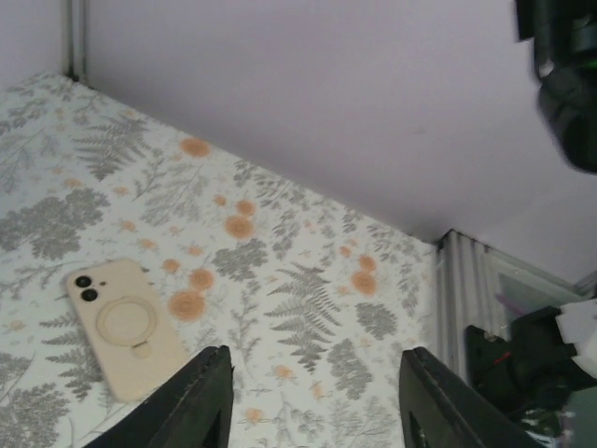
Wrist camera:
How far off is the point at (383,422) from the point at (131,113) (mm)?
about 581 mm
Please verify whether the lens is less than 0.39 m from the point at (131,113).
no
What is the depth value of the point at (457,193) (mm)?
about 698 mm
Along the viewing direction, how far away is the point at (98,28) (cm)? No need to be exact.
about 66 cm
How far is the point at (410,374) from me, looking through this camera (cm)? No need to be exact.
about 8 cm
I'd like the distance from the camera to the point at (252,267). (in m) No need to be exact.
about 0.53 m
